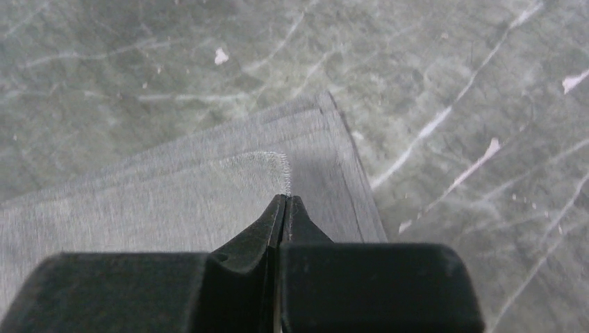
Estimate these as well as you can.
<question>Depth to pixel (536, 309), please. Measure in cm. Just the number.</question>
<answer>18.6</answer>
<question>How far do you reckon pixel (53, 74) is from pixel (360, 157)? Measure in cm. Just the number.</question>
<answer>24.6</answer>
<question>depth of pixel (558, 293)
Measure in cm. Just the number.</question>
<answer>18.6</answer>
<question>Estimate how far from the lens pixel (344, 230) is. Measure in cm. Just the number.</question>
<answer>19.9</answer>
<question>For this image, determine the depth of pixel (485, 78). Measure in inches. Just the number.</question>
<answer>8.4</answer>
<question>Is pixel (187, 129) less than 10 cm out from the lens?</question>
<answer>No</answer>
